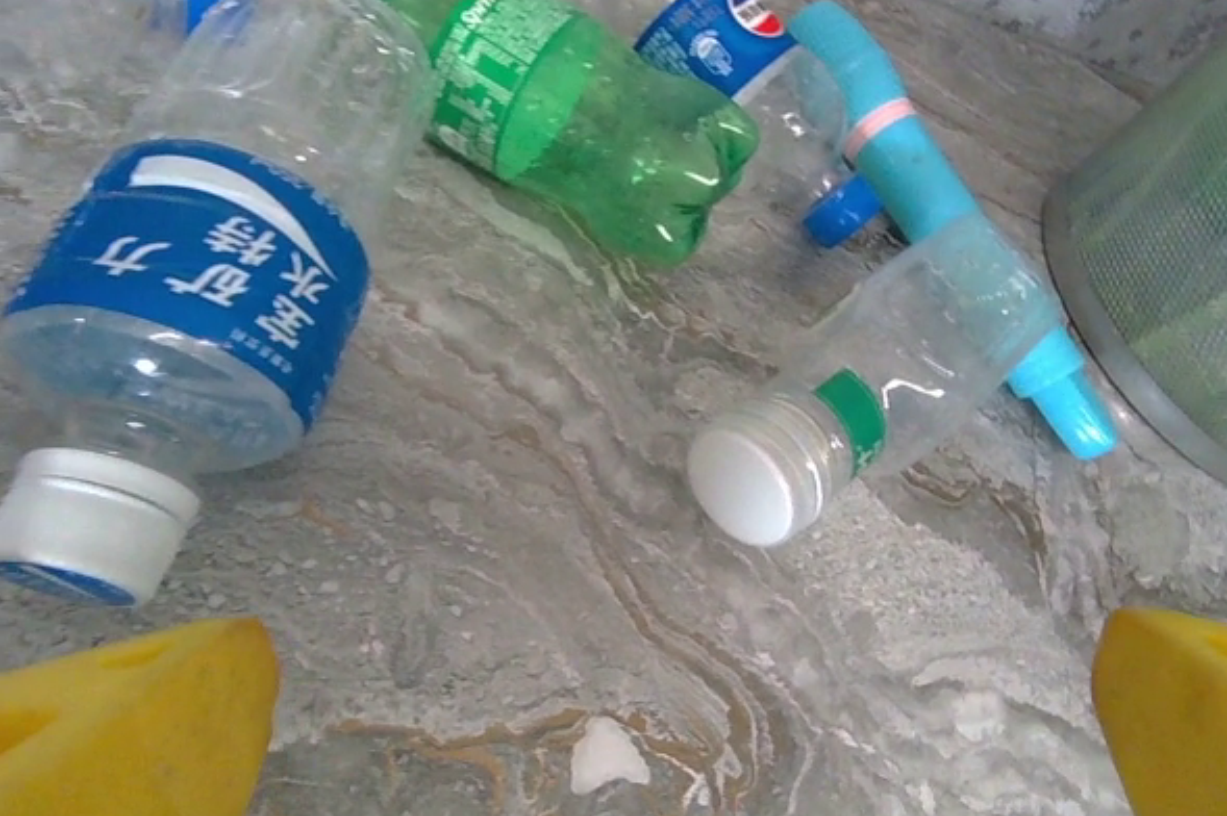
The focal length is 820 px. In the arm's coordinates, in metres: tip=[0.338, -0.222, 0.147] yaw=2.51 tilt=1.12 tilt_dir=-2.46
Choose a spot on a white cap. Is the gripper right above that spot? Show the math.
White cap: pixel (90, 527)
Spot straight below the gripper: (418, 789)
Gap right in the picture ~ -0.074 m
Gap up in the picture ~ 0.032 m
Picture right, in the arm's axes = (cos(yaw), sin(yaw)) = (cos(2.51), sin(2.51)) = (-0.807, 0.590)
Picture up, in the arm's axes = (-sin(yaw), cos(yaw)) = (-0.590, -0.807)
Move = gap right * picture right + gap up * picture up = -0.074 * (-0.807, 0.590) + 0.032 * (-0.590, -0.807) = (0.041, -0.069) m
New position = tip + move = (0.338, -0.222) + (0.041, -0.069) = (0.379, -0.291) m
Length of the move = sqrt(0.041**2 + (-0.069)**2) = 0.080 m
Lined up (within 0.02 m)? 0.080 >= 0.02, so no
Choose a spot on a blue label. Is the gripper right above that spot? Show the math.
Blue label: pixel (715, 34)
Spot straight below the gripper: (418, 789)
Gap right in the picture ~ 0.050 m
Gap up in the picture ~ 0.246 m
Picture right, in the arm's axes = (cos(yaw), sin(yaw)) = (cos(2.51), sin(2.51)) = (-0.807, 0.590)
Picture up, in the arm's axes = (-sin(yaw), cos(yaw)) = (-0.590, -0.807)
Move = gap right * picture right + gap up * picture up = 0.050 * (-0.807, 0.590) + 0.246 * (-0.590, -0.807) = (-0.185, -0.169) m
New position = tip + move = (0.338, -0.222) + (-0.185, -0.169) = (0.153, -0.391) m
Length of the move = sqrt((-0.185)**2 + (-0.169)**2) = 0.251 m
Lined up (within 0.02 m)? 0.251 >= 0.02, so no
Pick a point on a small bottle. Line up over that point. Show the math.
Small bottle: pixel (878, 384)
Spot straight below the gripper: (418, 789)
Gap right in the picture ~ 0.107 m
Gap up in the picture ~ 0.112 m
Picture right, in the arm's axes = (cos(yaw), sin(yaw)) = (cos(2.51), sin(2.51)) = (-0.807, 0.590)
Picture up, in the arm's axes = (-sin(yaw), cos(yaw)) = (-0.590, -0.807)
Move = gap right * picture right + gap up * picture up = 0.107 * (-0.807, 0.590) + 0.112 * (-0.590, -0.807) = (-0.152, -0.027) m
New position = tip + move = (0.338, -0.222) + (-0.152, -0.027) = (0.186, -0.249) m
Length of the move = sqrt((-0.152)**2 + (-0.027)**2) = 0.154 m
Lined up before moving (within 0.02 m)? 0.154 >= 0.02, so no
